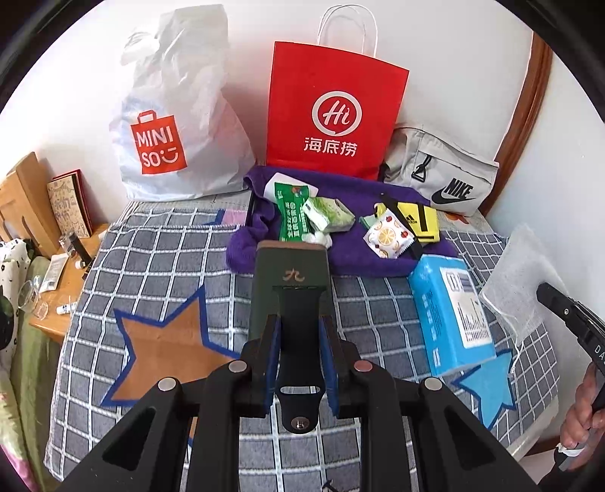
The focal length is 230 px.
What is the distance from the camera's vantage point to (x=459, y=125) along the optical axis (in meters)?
0.433

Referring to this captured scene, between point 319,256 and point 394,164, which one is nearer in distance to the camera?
point 319,256

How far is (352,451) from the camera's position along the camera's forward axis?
0.571 ft

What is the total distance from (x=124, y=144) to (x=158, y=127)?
93 mm

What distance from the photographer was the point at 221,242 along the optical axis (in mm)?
318

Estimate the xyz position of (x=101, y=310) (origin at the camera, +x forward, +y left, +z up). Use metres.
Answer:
(0.215, 0.256, -0.062)

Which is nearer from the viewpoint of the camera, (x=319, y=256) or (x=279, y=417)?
(x=279, y=417)

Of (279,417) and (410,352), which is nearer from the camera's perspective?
(279,417)

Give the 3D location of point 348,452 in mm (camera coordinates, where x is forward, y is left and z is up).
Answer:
(174, -50, -190)

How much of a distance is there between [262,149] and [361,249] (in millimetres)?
306

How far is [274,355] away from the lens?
0.300 ft

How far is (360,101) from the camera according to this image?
0.308 m

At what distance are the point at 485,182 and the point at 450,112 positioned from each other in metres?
0.202

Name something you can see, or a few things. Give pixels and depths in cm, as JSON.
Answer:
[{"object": "yellow pouch", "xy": [420, 223], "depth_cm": 33.7}, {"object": "fruit-print sachet", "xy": [388, 235], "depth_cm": 33.3}, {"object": "black strap", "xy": [299, 303], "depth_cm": 12.8}, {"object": "checked bedspread", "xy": [159, 265], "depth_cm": 28.1}, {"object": "purple towel", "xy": [352, 257], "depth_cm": 29.1}]

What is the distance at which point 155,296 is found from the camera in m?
0.252

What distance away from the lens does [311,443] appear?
177mm

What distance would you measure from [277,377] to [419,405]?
74mm

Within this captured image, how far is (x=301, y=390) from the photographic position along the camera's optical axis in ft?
0.364
